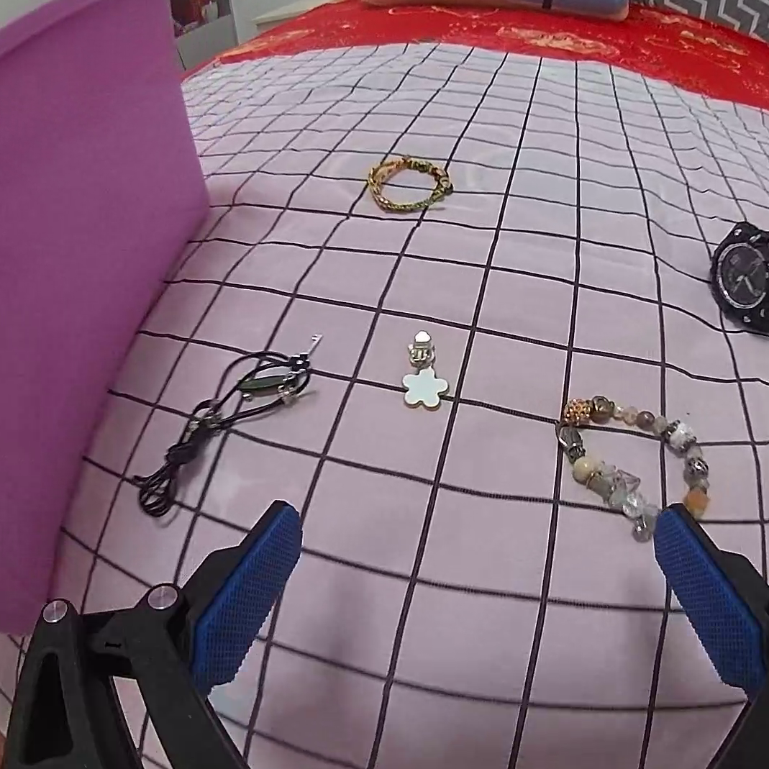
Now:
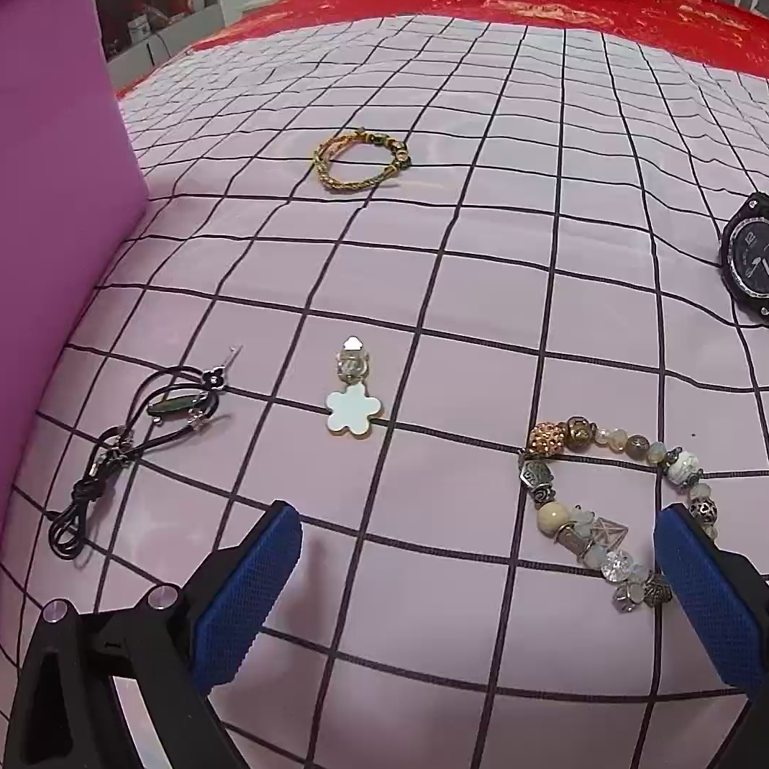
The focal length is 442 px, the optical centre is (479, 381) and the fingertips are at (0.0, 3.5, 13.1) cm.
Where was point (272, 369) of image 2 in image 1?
[352, 356]
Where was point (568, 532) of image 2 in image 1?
[597, 478]
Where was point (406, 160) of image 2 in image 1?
[449, 186]
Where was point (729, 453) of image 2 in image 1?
[717, 427]
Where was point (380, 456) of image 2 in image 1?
[449, 424]
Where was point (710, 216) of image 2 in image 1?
[703, 241]
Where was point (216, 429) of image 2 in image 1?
[303, 403]
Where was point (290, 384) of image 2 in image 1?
[368, 368]
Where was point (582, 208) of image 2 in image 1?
[598, 234]
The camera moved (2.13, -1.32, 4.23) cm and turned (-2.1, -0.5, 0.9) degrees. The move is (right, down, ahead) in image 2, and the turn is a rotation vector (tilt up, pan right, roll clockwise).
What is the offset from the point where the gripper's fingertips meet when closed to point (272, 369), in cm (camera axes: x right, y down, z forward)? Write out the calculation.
In image 1: (352, 356)
Lens distortion: too large to triangulate
Depth by eye ≈ 15.2 cm
Right of the camera ≈ -7.7 cm
Down from the camera ≈ -0.5 cm
Offset = (right, down, depth) - fingertips = (-7.7, -0.5, 15.2) - (0.0, 3.5, 13.1) = (-7.7, -4.0, 2.1) cm
Between the fingers? no
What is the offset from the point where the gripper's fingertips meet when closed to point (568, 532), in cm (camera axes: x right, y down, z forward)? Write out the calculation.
In image 1: (597, 478)
Lens distortion: small
Without the rotation = (597, 478) rotated by (2.1, 0.5, -0.9) degrees = (602, 459)
Shift in y = 459 - 532 = -73 px
Pixels from centre = 459 - 381 = 78 px
Depth = (focal length · move down - pixels from centre · move ahead) / shift = (442 · (-1.32) - 78 · 4.23) / (-73) = (-583.44 - 329.94) / (-73) = -913.38 / (-73) = 12.5 cm
Right of the camera ≈ 2.7 cm
Down from the camera ≈ 4.5 cm
Offset = (right, down, depth) - fingertips = (2.7, 4.5, 12.5) - (0.0, 3.5, 13.1) = (2.7, 1.0, -0.6) cm
Between the fingers? maybe
